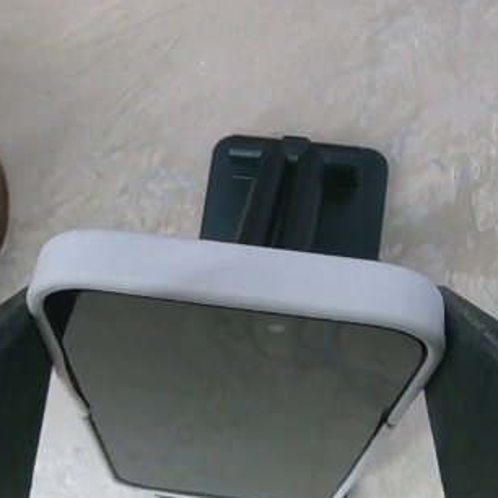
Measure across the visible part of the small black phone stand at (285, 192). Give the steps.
Real span ≈ 6.8 cm
Edges: (209, 182), (384, 205)
Apparent span = √((384 - 209)² + (205 - 182)²) = 177 px
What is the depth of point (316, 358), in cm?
13.1
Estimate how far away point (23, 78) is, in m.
0.312
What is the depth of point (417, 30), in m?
0.288
